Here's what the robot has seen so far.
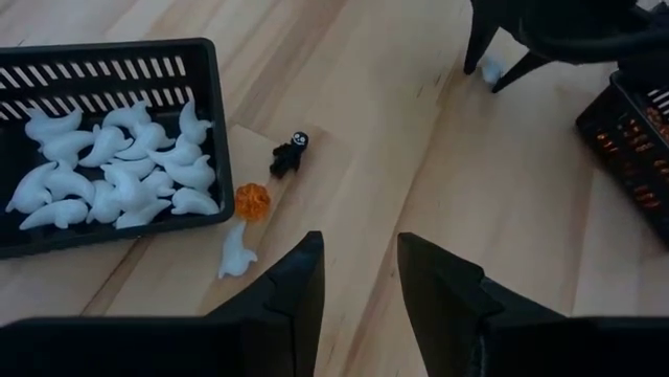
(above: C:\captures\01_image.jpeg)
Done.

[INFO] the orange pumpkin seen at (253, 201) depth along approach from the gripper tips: 11 cm
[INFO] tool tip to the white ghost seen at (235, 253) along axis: 9 cm
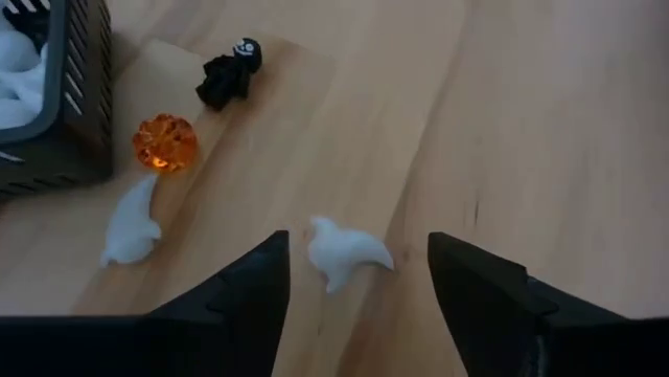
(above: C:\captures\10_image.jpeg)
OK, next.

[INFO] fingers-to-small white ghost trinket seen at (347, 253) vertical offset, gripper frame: Down by 1 cm
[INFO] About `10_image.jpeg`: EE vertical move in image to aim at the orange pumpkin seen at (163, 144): Up
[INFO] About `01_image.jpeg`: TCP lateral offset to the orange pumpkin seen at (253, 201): Left by 6 cm
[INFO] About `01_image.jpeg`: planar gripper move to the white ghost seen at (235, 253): Left by 7 cm, down by 5 cm
